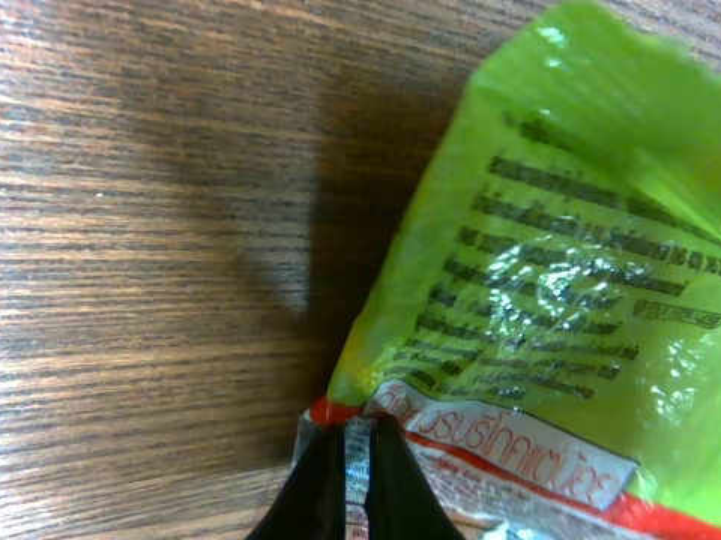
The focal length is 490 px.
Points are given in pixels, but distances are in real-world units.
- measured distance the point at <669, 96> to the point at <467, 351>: 6.2 centimeters
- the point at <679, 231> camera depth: 10.0 centimeters
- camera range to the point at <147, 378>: 7.6 centimeters
